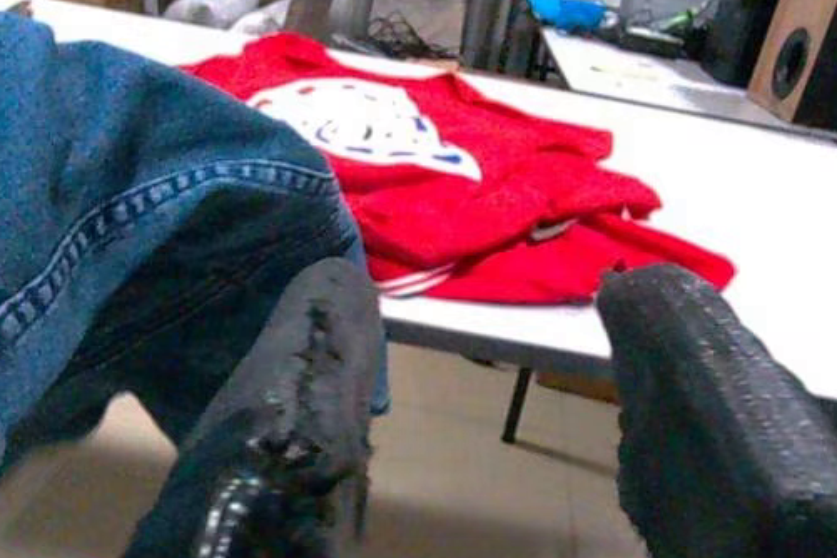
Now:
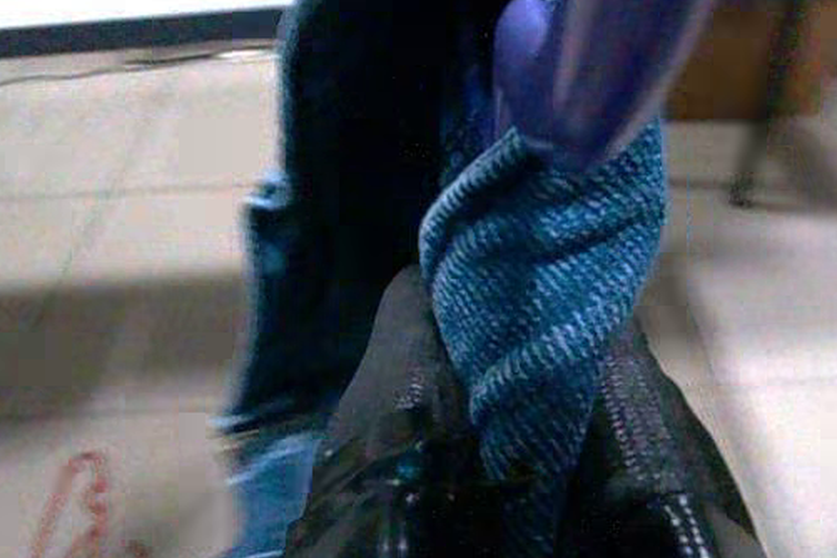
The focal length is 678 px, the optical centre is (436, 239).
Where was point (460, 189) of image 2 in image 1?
moved
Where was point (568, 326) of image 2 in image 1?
moved
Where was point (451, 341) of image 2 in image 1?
moved
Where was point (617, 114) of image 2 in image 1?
moved
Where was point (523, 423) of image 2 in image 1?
moved
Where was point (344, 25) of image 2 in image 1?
moved
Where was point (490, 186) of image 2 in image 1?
moved
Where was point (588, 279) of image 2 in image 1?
moved
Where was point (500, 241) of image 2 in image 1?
moved
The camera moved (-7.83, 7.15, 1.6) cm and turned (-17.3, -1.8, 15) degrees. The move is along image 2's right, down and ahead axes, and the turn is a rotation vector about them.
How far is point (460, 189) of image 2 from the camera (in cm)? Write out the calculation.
Match in image 1: it moved, so can't triangulate
Depth ~ 6.2 cm
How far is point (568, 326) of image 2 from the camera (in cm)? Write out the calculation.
Match in image 1: it moved, so can't triangulate
Depth ~ 5.8 cm
